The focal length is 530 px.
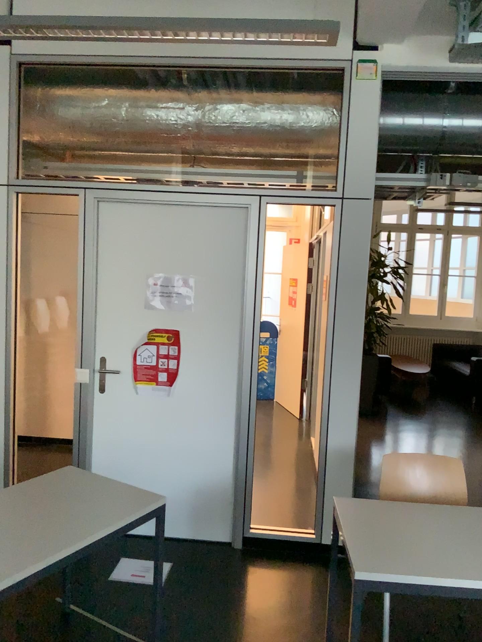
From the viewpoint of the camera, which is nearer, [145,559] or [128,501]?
[128,501]

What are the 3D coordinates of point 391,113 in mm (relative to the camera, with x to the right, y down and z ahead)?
(940, -1248, 3312)

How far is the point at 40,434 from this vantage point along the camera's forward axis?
491cm

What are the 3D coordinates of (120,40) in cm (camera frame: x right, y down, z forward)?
(-51, -118, 229)

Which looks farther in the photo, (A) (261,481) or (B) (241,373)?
(A) (261,481)

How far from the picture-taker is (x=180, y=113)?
3.41 m

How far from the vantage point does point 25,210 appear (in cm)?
443

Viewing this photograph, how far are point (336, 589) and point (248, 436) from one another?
1.08 meters

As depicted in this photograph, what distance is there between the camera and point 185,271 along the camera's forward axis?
324cm

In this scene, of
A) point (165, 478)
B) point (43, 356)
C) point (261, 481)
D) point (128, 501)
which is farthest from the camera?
point (43, 356)

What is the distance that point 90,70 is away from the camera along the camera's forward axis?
329 cm

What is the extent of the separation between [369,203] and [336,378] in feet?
3.42

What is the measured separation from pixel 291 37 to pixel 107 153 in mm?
1780

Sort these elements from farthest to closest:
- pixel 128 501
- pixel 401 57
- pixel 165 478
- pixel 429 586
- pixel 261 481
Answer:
pixel 261 481
pixel 165 478
pixel 401 57
pixel 128 501
pixel 429 586

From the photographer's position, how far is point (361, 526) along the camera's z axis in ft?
6.69

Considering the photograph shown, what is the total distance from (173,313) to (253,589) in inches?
63.2

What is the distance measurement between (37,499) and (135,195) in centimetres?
180

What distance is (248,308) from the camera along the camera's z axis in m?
3.15

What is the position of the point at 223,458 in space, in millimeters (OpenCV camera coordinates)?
(-103, 901, 3316)

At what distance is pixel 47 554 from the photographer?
5.79ft

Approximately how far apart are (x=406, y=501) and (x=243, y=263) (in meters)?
1.56

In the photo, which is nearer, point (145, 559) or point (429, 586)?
point (429, 586)

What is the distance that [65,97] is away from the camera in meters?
3.44
